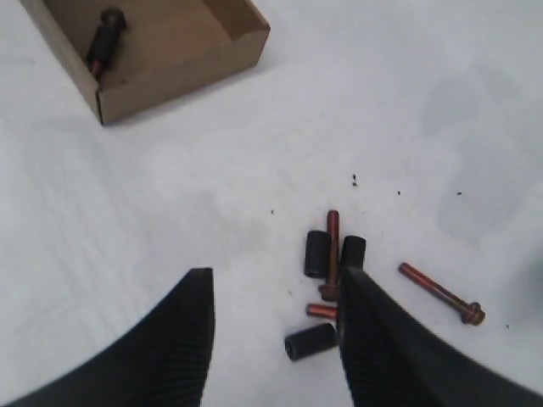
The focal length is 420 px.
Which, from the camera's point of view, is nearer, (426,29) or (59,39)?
(59,39)

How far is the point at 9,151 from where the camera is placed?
0.974 feet

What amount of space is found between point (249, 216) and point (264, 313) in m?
0.073

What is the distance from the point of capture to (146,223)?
0.990 ft

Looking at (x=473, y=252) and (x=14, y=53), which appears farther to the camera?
(x=473, y=252)

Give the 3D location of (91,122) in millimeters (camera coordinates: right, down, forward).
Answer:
(-138, -48, 322)

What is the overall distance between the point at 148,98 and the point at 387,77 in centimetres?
23.6

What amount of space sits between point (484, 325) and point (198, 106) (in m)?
0.295

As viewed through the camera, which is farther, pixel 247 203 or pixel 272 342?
pixel 247 203

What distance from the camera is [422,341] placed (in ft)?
0.259

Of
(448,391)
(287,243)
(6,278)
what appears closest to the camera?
(448,391)

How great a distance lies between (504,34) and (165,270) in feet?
1.545

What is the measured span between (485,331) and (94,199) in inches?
12.61

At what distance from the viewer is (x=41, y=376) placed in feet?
0.819

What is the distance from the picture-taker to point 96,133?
31.9cm

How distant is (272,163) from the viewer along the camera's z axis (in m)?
0.349

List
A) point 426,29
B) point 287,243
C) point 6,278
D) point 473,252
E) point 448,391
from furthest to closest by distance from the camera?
1. point 426,29
2. point 473,252
3. point 287,243
4. point 6,278
5. point 448,391

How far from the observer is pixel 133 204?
305 millimetres

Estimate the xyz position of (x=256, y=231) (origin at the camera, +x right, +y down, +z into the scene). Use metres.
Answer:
(-0.012, 0.035, 0.322)

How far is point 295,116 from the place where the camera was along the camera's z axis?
37.4 centimetres

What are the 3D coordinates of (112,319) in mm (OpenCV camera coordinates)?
(-103, 86, 272)

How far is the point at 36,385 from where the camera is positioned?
0.812 feet

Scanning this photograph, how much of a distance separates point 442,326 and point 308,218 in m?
0.135
